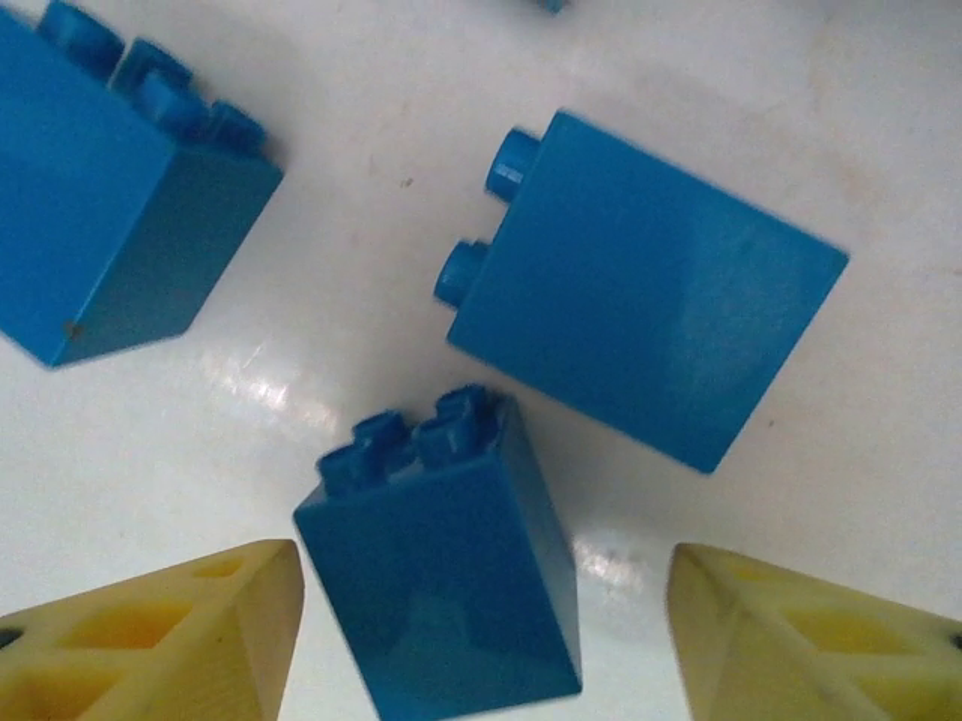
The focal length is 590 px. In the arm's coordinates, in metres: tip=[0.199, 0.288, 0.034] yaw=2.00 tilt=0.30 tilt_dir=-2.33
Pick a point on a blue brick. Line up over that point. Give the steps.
Blue brick: at (429, 526)
Going straight down, the gripper lands at: (486, 571)
Offset right in the image ≈ -0.008 m
Offset up in the image ≈ 0.012 m
Image right, in the arm's axes = (cos(yaw), sin(yaw)) = (cos(2.00), sin(2.00)) = (-0.416, 0.909)
Image up, in the arm's axes = (-sin(yaw), cos(yaw)) = (-0.909, -0.416)
Move = offset right × image right + offset up × image up = -0.008 × (-0.416, 0.909) + 0.012 × (-0.909, -0.416) = (-0.008, -0.012) m
Target = tip + move = (0.199, 0.288) + (-0.008, -0.012) = (0.191, 0.276) m
Distance to move = √((-0.008)² + (-0.012)²) = 0.014 m
Already lined up (within 0.02 m)? 0.014 < 0.02, so yes
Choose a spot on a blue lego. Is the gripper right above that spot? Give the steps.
Blue lego: at (633, 292)
Going straight down, the gripper lands at: (486, 571)
Offset right in the image ≈ 0.019 m
Offset up in the image ≈ 0.045 m
Image right, in the arm's axes = (cos(yaw), sin(yaw)) = (cos(2.00), sin(2.00)) = (-0.416, 0.909)
Image up, in the arm's axes = (-sin(yaw), cos(yaw)) = (-0.909, -0.416)
Move = offset right × image right + offset up × image up = 0.019 × (-0.416, 0.909) + 0.045 × (-0.909, -0.416) = (-0.049, -0.001) m
Target = tip + move = (0.199, 0.288) + (-0.049, -0.001) = (0.150, 0.287) m
Distance to move = √((-0.049)² + (-0.001)²) = 0.049 m
Lined up (within 0.02 m)? 0.049 ≥ 0.02, so no
